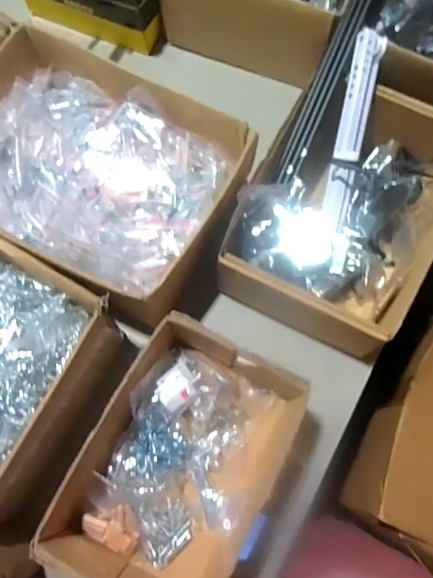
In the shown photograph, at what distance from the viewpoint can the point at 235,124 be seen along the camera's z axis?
538mm

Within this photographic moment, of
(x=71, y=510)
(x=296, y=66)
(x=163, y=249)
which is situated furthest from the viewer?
(x=296, y=66)

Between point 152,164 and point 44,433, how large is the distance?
337 millimetres

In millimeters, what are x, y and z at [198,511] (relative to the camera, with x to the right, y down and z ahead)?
(-19, 239, 467)

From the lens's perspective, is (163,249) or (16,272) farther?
(163,249)

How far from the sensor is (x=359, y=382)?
0.546 metres

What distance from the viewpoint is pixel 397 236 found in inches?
23.02

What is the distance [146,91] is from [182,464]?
0.437m

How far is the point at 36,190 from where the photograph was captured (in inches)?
20.69

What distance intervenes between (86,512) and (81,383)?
135 millimetres

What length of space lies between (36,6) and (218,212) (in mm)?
472

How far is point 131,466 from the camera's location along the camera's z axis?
459 mm

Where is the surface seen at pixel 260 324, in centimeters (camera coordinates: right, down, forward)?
(5.7, 4.6, 57.6)

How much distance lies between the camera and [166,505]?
0.460m

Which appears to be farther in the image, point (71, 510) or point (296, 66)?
point (296, 66)

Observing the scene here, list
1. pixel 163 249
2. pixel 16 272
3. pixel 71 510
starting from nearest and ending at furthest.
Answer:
pixel 71 510 < pixel 16 272 < pixel 163 249

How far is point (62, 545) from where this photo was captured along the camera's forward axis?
414mm

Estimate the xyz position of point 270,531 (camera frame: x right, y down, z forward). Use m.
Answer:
(0.063, 0.281, 0.502)

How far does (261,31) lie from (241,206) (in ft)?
0.953

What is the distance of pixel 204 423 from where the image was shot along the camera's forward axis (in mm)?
482

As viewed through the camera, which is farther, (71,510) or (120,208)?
(120,208)

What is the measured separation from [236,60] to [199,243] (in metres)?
0.343

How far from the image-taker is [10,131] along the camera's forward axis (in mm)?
551
